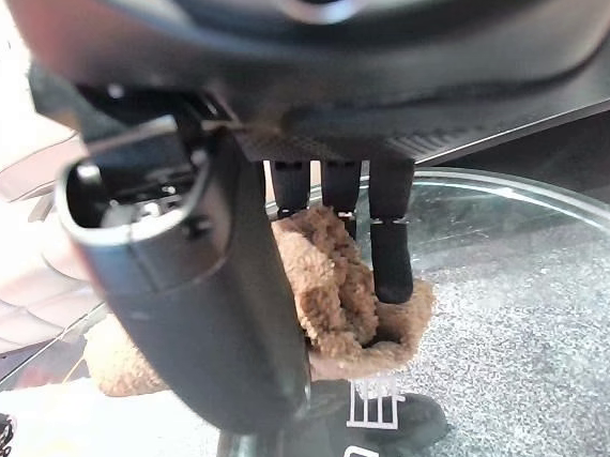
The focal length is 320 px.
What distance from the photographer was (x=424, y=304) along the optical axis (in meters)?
0.120

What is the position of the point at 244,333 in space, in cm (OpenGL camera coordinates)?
(-1.1, -2.0, -5.9)

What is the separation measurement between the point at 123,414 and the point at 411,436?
0.639ft

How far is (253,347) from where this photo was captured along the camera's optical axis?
0.203 ft

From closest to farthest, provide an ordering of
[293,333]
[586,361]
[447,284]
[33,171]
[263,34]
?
[263,34]
[293,333]
[586,361]
[447,284]
[33,171]

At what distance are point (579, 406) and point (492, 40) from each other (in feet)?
0.420

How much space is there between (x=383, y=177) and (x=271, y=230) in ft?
0.212

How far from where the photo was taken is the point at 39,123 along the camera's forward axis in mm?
490

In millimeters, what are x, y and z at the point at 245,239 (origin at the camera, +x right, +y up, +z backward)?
(-10, -2, -56)

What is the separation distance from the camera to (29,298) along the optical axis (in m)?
0.590

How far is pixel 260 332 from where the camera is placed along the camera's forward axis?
0.062 metres

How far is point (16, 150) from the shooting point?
0.503m

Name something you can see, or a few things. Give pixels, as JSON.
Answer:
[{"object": "cloth", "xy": [337, 293]}]

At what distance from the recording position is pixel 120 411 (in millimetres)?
219

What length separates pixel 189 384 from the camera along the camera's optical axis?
0.206 ft

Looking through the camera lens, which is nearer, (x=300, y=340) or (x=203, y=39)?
(x=203, y=39)

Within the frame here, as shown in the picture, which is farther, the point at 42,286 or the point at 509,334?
the point at 42,286

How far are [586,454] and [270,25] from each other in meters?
0.148
